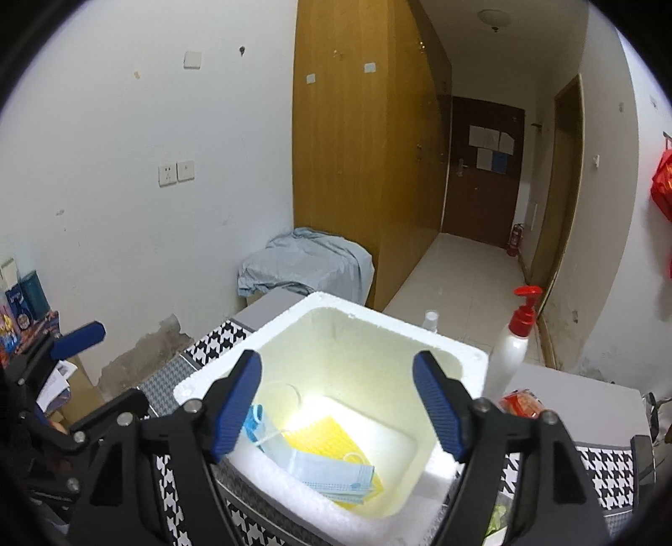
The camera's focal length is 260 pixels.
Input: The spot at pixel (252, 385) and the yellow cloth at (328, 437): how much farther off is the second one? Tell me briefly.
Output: Around 0.143 metres, I think.
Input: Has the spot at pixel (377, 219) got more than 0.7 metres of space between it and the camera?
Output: Yes
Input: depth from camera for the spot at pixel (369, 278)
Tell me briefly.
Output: Around 1.403 metres.
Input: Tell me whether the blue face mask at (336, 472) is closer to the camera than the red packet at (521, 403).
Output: Yes
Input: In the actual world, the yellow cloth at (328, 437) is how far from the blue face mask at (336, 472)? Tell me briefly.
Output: Around 0.056 metres, point to point.
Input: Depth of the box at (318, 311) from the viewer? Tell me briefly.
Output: It's about 0.244 metres away.
